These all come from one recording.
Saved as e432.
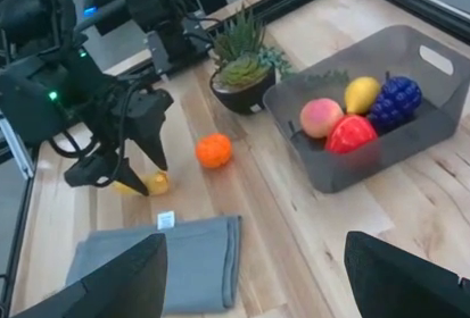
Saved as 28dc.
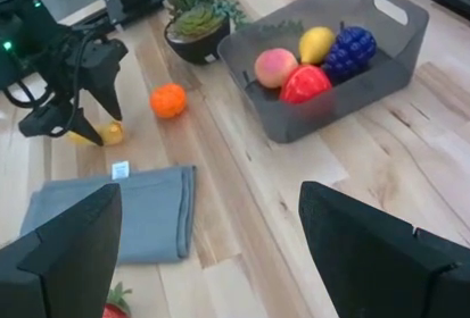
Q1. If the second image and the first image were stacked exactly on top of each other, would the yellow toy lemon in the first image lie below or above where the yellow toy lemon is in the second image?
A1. below

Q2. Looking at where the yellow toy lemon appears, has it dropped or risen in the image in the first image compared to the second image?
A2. dropped

